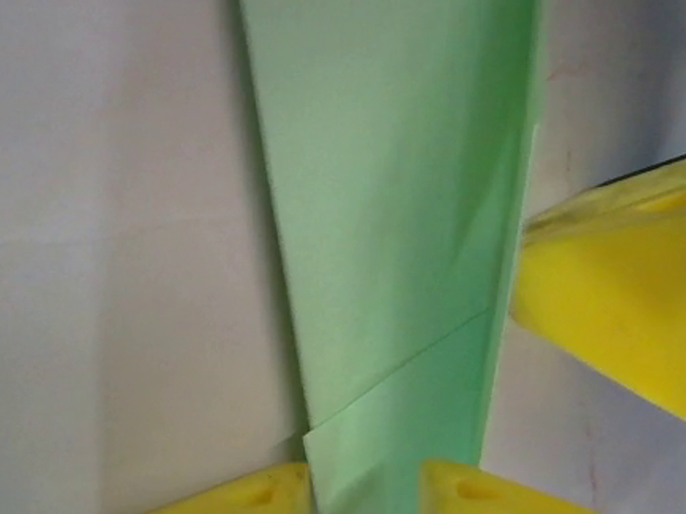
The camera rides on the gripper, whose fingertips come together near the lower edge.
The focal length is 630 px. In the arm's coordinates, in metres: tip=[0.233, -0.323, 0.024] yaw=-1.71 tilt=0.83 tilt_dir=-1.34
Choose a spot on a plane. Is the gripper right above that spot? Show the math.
Plane: pixel (385, 165)
Spot straight below the gripper: (334, 475)
Error right in the image: about 0.011 m
Error up in the image: about 0.048 m
Image right, in the arm's axes = (cos(yaw), sin(yaw)) = (cos(-1.71), sin(-1.71)) = (-0.139, -0.990)
Image up, in the arm's axes = (-sin(yaw), cos(yaw)) = (0.990, -0.139)
Move = error right * image right + error up * image up = 0.011 * (-0.139, -0.990) + 0.048 * (0.990, -0.139) = (0.046, -0.018) m
Target = tip + move = (0.233, -0.323) + (0.046, -0.018) = (0.279, -0.341) m
Length of the move = sqrt(0.046^2 + (-0.018)^2) = 0.049 m
Lined up (within 0.02 m)? 0.049 >= 0.02, so no
